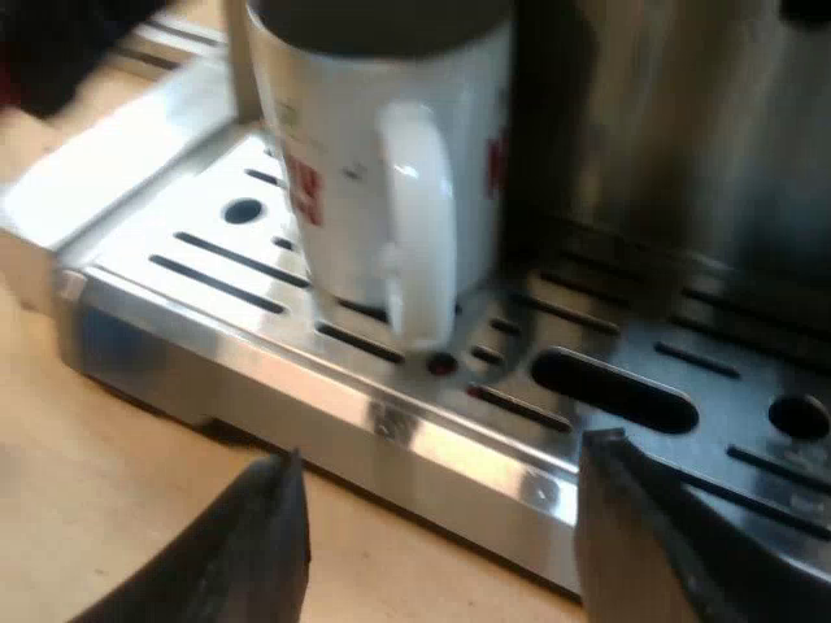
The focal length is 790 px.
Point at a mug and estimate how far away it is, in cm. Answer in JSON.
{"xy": [394, 143], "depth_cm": 21.8}
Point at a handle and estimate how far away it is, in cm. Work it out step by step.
Location: (420, 262)
Endpoints: (413, 103), (425, 350)
Size in pixels = √((425 − 413)² + (350 − 103)²) = 247 px
True size ≈ 7.2 cm
Depth = focal length × true size ÷ size in pixels = 790 × 7.2 ÷ 247 = 23.0 cm
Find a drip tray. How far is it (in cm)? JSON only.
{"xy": [195, 312], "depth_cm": 29.6}
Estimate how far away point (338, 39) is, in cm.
23.4
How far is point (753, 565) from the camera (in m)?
0.081
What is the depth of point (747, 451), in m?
0.252
